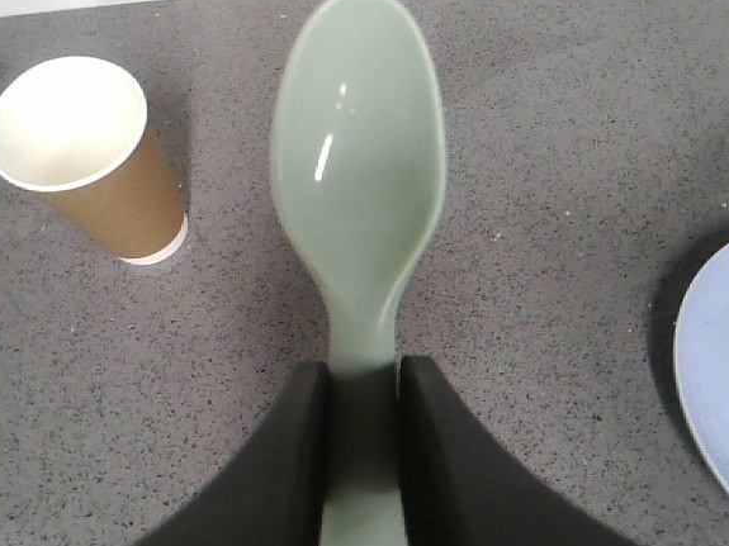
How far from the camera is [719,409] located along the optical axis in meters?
0.371

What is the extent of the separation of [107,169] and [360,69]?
227 millimetres

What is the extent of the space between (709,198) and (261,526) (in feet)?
1.502

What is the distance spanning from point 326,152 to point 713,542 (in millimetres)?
341

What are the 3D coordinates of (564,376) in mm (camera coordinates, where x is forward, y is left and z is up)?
(393, -124, -64)

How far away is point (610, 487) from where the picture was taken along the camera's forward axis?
0.367m

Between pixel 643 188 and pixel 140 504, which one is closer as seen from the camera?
pixel 140 504

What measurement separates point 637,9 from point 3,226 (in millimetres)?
530

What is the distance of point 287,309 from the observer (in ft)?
1.372

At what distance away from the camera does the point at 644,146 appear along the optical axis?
0.460 metres

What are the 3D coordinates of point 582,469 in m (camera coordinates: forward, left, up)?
(0.371, -0.126, -0.113)

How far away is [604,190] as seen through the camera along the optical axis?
0.446m

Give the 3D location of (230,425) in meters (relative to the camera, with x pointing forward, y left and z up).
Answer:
(0.389, 0.082, -0.093)

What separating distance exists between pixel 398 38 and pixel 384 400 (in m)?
0.088

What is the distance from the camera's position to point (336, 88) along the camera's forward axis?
0.147 metres

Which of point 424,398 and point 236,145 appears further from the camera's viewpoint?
point 236,145

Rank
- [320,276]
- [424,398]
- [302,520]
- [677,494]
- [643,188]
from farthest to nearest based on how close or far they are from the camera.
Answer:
[643,188] → [677,494] → [320,276] → [424,398] → [302,520]

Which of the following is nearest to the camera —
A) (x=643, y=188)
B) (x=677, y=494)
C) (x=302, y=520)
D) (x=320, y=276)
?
(x=302, y=520)

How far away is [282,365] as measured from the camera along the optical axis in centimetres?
40.2

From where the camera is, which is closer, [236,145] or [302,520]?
[302,520]

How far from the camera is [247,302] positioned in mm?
423

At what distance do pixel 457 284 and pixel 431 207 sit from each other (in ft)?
0.985

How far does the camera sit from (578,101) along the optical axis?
1.569ft
